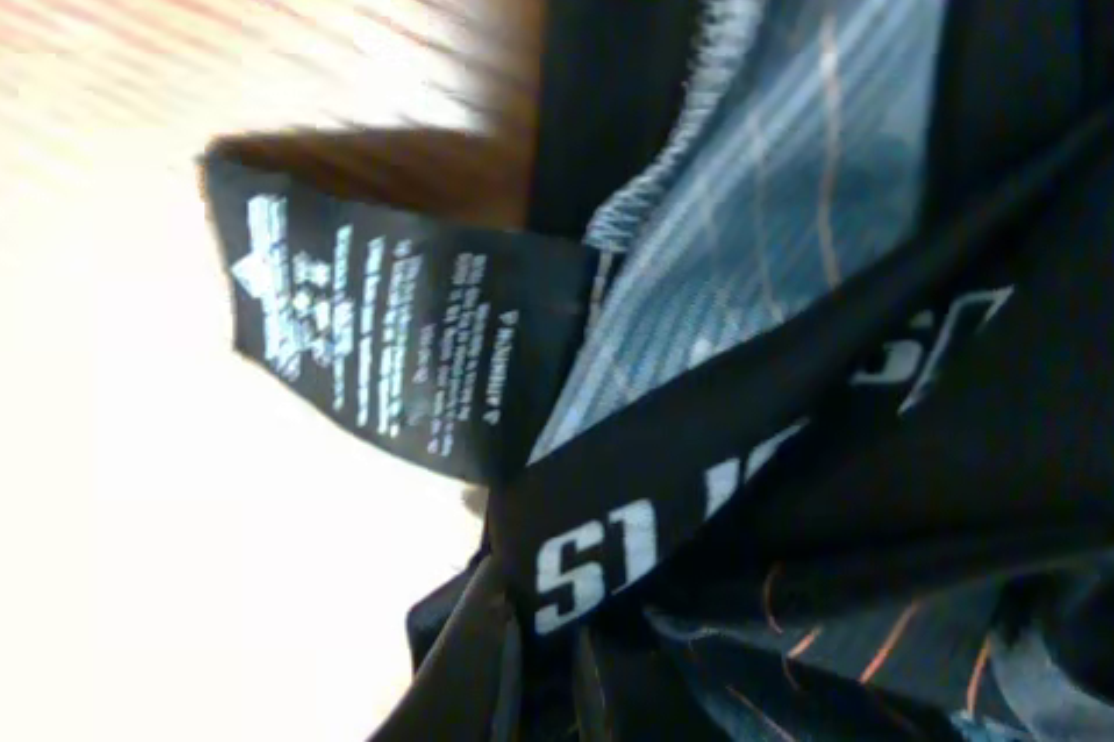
The camera's distance to the small label comes out to 3.8 inches.
